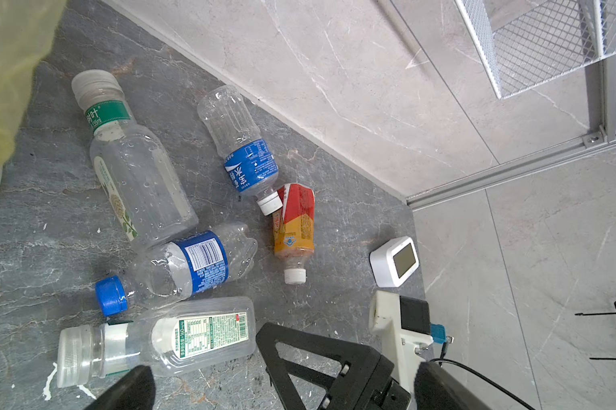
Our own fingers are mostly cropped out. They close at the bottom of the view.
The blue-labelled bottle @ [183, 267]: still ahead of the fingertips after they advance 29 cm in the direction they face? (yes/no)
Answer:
No
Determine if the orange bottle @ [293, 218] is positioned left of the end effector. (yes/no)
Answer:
No
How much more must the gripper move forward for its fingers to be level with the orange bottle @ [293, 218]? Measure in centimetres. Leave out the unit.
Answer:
28.5
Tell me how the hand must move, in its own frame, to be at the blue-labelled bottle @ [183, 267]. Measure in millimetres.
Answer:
95 left, 57 down and 154 forward
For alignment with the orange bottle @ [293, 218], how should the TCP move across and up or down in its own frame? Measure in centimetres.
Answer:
1.4 right and 7.0 down
